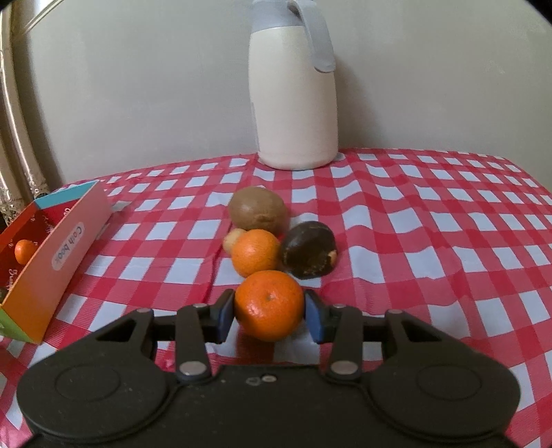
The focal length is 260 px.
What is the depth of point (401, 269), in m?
0.185
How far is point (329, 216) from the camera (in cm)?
25.5
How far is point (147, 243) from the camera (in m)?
0.257
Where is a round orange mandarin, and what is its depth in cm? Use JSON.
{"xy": [270, 304], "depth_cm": 11.9}
